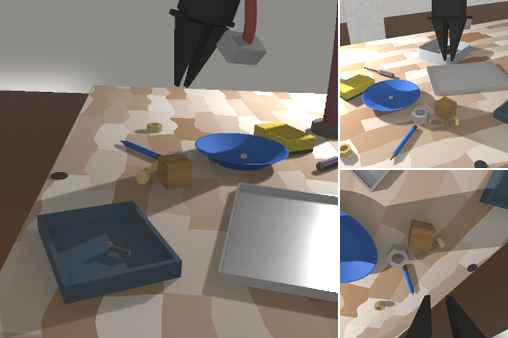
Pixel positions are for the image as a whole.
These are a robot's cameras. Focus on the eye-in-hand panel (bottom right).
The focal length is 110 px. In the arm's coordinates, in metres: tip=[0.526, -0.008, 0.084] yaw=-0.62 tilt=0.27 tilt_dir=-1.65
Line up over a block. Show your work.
Block: pixel (420, 235)
Spot straight below the gripper: (422, 237)
Gap right in the image ≈ -0.003 m
Gap up in the image ≈ 0.002 m
Image right, in the arm's axes = (cos(yaw), sin(yaw)) = (cos(-0.62), sin(-0.62)) = (0.814, -0.581)
Image up, in the arm's axes = (-sin(yaw), cos(yaw)) = (0.581, 0.814)
Move = gap right · image right + gap up · image up = -0.003 · (0.814, -0.581) + 0.002 · (0.581, 0.814) = (-0.001, 0.003) m
Goal = tip + move = (0.526, -0.008) + (-0.001, 0.003) = (0.525, -0.005) m
Distance to move = √((-0.001)² + 0.003²) = 0.003 m
Lined up already (within 0.02 m)? 0.003 < 0.02, so yes
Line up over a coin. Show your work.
Coin: pixel (472, 267)
Spot straight below the gripper: (422, 237)
Gap right in the image ≈ 0.130 m
Gap up in the image ≈ -0.111 m
Image right, in the arm's axes = (cos(yaw), sin(yaw)) = (cos(-0.62), sin(-0.62)) = (0.814, -0.581)
Image up, in the arm's axes = (-sin(yaw), cos(yaw)) = (0.581, 0.814)
Move = gap right · image right + gap up · image up = 0.130 · (0.814, -0.581) + (-0.111) · (0.581, 0.814) = (0.041, -0.166) m
Goal = tip + move = (0.526, -0.008) + (0.041, -0.166) = (0.567, -0.174) m
Distance to move = √(0.041² + (-0.166)²) = 0.171 m
Lined up already (within 0.02 m)? 0.171 ≥ 0.02, so no
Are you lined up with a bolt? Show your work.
Bolt: pixel (433, 247)
Spot straight below the gripper: (422, 237)
Gap right in the image ≈ 0.023 m
Gap up in the image ≈ -0.036 m
Image right, in the arm's axes = (cos(yaw), sin(yaw)) = (cos(-0.62), sin(-0.62)) = (0.814, -0.581)
Image up, in the arm's axes = (-sin(yaw), cos(yaw)) = (0.581, 0.814)
Move = gap right · image right + gap up · image up = 0.023 · (0.814, -0.581) + (-0.036) · (0.581, 0.814) = (-0.002, -0.043) m
Goal = tip + move = (0.526, -0.008) + (-0.002, -0.043) = (0.524, -0.051) m
Distance to move = √((-0.002)² + (-0.043)²) = 0.043 m
Lined up (within 0.02 m)? 0.043 ≥ 0.02, so no
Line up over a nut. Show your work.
Nut: pixel (397, 260)
Spot straight below the gripper: (422, 237)
Gap right in the image ≈ -0.050 m
Gap up in the image ≈ -0.063 m
Image right, in the arm's axes = (cos(yaw), sin(yaw)) = (cos(-0.62), sin(-0.62)) = (0.814, -0.581)
Image up, in the arm's axes = (-sin(yaw), cos(yaw)) = (0.581, 0.814)
Move = gap right · image right + gap up · image up = -0.050 · (0.814, -0.581) + (-0.063) · (0.581, 0.814) = (-0.077, -0.022) m
Goal = tip + move = (0.526, -0.008) + (-0.077, -0.022) = (0.449, -0.030) m
Distance to move = √((-0.077)² + (-0.022)²) = 0.080 m
Lined up already (within 0.02 m)? 0.080 ≥ 0.02, so no
